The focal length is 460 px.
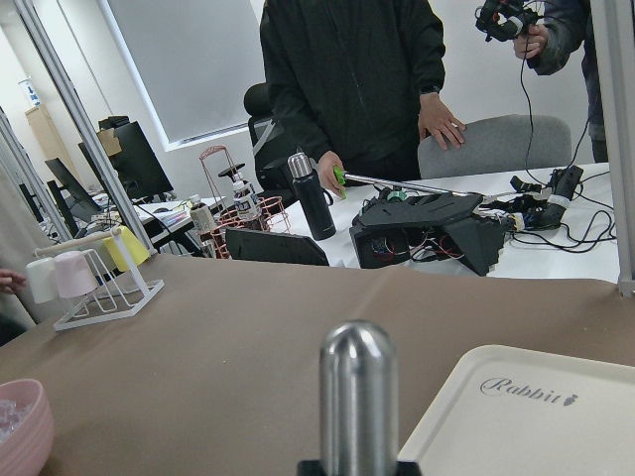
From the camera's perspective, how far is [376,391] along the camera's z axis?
0.372 feet

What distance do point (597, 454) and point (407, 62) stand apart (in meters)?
1.33

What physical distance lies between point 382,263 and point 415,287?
309mm

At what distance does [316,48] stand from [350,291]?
99.6 centimetres

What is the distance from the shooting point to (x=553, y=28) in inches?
49.34

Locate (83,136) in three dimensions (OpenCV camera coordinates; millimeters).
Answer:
(-604, -258, 1178)

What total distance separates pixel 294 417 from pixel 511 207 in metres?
0.70

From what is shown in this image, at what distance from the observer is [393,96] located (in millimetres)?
1489

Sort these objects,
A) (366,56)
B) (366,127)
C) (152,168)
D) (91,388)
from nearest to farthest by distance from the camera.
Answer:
(91,388) < (366,56) < (366,127) < (152,168)

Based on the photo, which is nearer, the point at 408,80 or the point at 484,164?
the point at 484,164

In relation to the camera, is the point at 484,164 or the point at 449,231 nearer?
the point at 449,231

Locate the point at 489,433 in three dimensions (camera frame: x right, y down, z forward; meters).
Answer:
(0.156, 0.180, 0.418)

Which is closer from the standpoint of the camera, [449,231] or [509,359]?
[509,359]

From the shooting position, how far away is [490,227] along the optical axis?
834 millimetres

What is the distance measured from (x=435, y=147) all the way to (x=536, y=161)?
12.14 inches

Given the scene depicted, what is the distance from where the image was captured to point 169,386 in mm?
675

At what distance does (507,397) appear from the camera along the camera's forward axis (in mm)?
448

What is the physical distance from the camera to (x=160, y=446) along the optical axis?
55.9cm

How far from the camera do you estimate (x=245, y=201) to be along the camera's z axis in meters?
1.31

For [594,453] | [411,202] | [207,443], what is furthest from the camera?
[411,202]

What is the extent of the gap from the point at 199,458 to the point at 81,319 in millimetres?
637

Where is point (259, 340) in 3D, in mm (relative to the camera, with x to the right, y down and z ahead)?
(-91, 160, 705)

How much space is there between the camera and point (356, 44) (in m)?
1.44
